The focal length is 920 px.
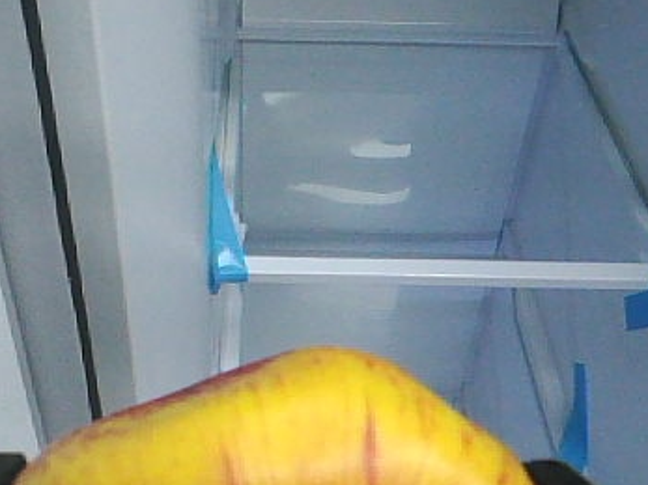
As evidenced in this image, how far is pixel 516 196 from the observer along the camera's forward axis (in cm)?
96.2

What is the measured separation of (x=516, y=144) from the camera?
939 mm

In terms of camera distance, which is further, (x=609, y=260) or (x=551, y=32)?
(x=551, y=32)

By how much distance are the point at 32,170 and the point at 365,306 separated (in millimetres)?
755

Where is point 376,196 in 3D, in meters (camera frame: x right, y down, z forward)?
(0.054, -0.047, 0.962)

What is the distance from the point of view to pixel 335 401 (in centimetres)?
9.2

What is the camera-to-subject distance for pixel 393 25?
2.781ft

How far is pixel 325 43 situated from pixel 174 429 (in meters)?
0.780

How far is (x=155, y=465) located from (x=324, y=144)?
32.52 inches

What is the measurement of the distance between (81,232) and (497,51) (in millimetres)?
625

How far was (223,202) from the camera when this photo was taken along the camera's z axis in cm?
56.5

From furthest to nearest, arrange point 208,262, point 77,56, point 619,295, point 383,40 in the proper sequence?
point 383,40 > point 619,295 > point 208,262 > point 77,56

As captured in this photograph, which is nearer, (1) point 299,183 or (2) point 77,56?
(2) point 77,56

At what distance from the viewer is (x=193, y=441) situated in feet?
0.295

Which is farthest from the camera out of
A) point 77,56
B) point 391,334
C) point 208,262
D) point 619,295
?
point 391,334

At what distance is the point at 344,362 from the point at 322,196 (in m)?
0.852

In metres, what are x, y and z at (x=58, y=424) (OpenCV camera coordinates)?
(-0.103, 0.071, 0.353)

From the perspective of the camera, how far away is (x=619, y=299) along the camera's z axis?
0.689 metres

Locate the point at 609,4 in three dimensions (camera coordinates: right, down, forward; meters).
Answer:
(0.225, -0.188, 0.758)

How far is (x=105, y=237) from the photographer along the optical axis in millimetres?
347

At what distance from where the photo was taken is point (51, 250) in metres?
0.320

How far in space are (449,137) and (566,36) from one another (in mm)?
144
